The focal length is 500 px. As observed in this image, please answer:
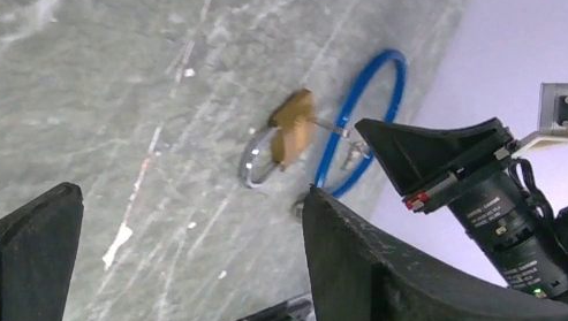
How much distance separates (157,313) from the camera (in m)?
0.432

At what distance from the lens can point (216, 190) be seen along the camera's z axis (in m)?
0.427

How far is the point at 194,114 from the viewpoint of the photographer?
35.6 cm

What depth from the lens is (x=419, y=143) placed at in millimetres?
463

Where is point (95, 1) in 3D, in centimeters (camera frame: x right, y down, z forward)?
(-9.9, -8.3, 24.5)

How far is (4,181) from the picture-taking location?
24.5cm

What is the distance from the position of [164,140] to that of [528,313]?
30.2cm

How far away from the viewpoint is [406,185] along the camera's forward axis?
0.467 m

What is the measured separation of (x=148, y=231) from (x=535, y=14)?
0.747 metres

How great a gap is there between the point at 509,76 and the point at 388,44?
33.3 cm

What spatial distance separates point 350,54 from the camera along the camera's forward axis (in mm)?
539

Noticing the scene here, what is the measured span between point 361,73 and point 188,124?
0.935 feet

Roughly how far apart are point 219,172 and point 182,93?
101 millimetres

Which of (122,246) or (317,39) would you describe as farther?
(317,39)

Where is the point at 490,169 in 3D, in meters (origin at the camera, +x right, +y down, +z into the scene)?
(0.163, 0.007, 0.426)

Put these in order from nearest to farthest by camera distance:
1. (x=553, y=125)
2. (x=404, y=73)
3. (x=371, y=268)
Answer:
(x=371, y=268) → (x=553, y=125) → (x=404, y=73)

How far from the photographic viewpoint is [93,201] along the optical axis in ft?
1.008

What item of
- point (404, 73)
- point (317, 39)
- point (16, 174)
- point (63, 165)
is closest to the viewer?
point (16, 174)

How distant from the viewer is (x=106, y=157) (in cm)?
30.0

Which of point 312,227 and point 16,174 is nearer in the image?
point 312,227

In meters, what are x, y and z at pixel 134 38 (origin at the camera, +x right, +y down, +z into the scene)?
(-0.088, -0.071, 0.279)

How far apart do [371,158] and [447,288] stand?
65.1 cm

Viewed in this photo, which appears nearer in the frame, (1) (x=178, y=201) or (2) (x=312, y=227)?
(2) (x=312, y=227)
